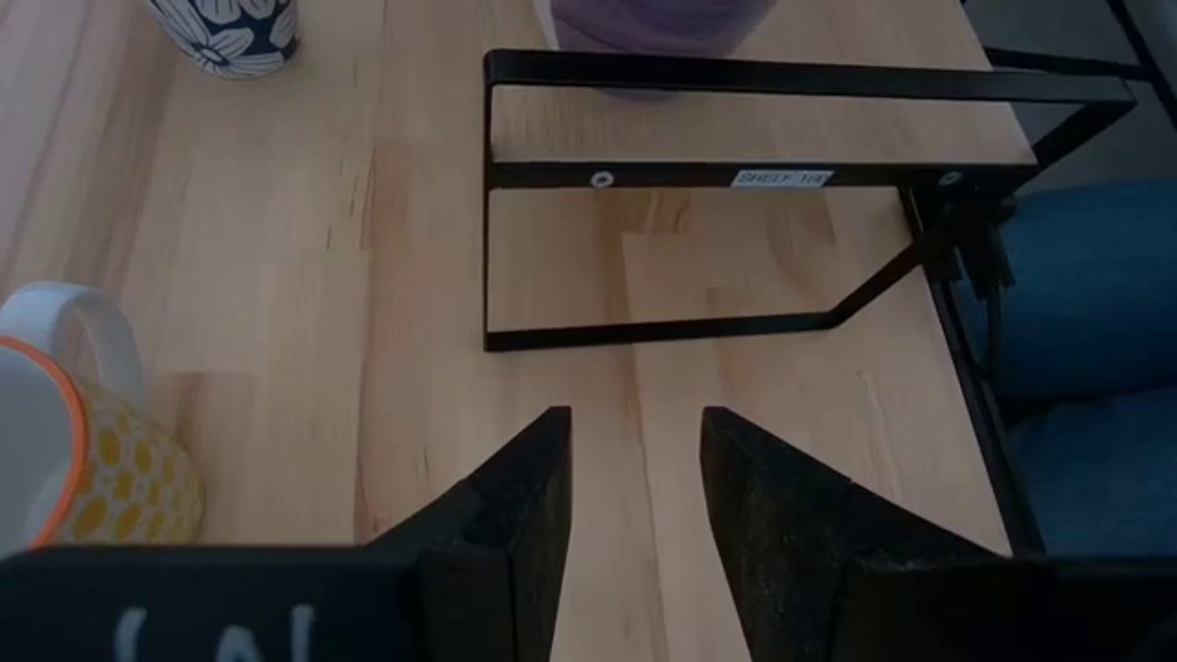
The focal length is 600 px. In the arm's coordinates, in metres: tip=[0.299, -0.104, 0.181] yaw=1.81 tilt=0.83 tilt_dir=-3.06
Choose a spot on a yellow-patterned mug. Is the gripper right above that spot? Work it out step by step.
Yellow-patterned mug: at (100, 484)
Where the gripper would land: (546, 559)
Error right in the image ≈ -0.139 m
Error up in the image ≈ 0.006 m
Image right, in the arm's axes = (cos(yaw), sin(yaw)) = (cos(1.81), sin(1.81)) = (-0.237, 0.972)
Image up, in the arm's axes = (-sin(yaw), cos(yaw)) = (-0.972, -0.237)
Move = error right × image right + error up × image up = -0.139 × (-0.237, 0.972) + 0.006 × (-0.972, -0.237) = (0.027, -0.137) m
Goal = tip + move = (0.299, -0.104) + (0.027, -0.137) = (0.326, -0.241) m
Distance to move = √(0.027² + (-0.137)²) = 0.140 m
Lined up (within 0.02 m)? 0.140 ≥ 0.02, so no
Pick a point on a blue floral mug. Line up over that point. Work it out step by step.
Blue floral mug: at (234, 35)
Where the gripper would land: (546, 559)
Error right in the image ≈ -0.179 m
Error up in the image ≈ 0.250 m
Image right, in the arm's axes = (cos(yaw), sin(yaw)) = (cos(1.81), sin(1.81)) = (-0.237, 0.972)
Image up, in the arm's axes = (-sin(yaw), cos(yaw)) = (-0.972, -0.237)
Move = error right × image right + error up × image up = -0.179 × (-0.237, 0.972) + 0.250 × (-0.972, -0.237) = (-0.201, -0.233) m
Goal = tip + move = (0.299, -0.104) + (-0.201, -0.233) = (0.098, -0.337) m
Distance to move = √((-0.201)² + (-0.233)²) = 0.308 m
Lined up before the move (within 0.02 m)? 0.308 ≥ 0.02, so no
